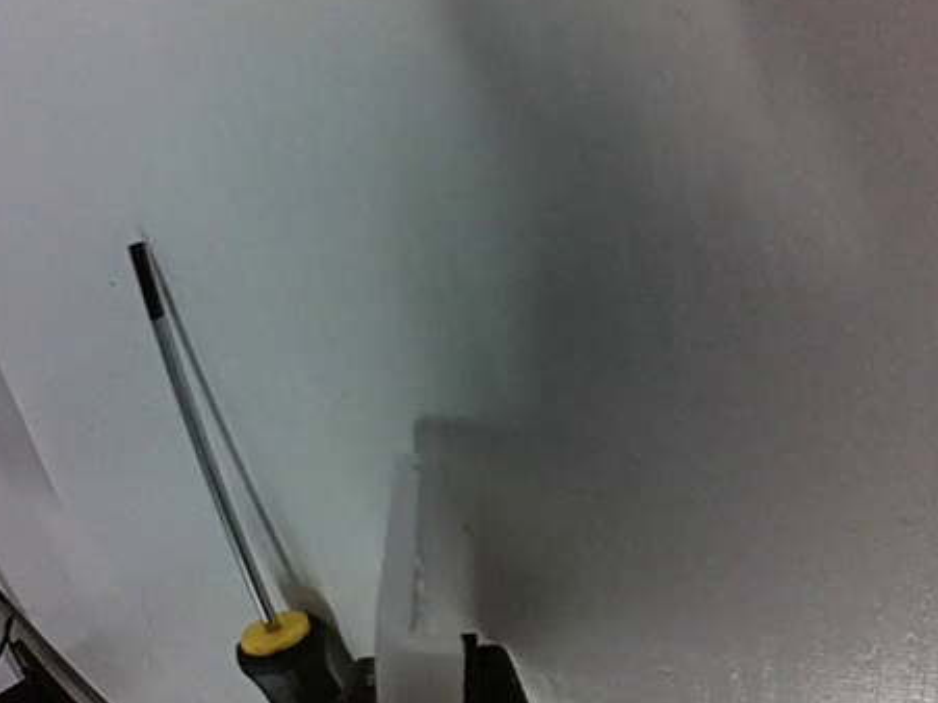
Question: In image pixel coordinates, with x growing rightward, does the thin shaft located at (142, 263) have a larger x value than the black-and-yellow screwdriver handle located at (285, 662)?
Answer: no

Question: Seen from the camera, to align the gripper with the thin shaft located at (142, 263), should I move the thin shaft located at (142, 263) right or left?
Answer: right

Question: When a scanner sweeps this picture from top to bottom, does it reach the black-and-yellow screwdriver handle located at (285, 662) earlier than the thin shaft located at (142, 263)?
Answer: no

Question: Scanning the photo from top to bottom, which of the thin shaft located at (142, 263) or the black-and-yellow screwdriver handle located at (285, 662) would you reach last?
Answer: the black-and-yellow screwdriver handle

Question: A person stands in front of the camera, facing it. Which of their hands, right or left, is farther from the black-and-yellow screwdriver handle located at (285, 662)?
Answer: left

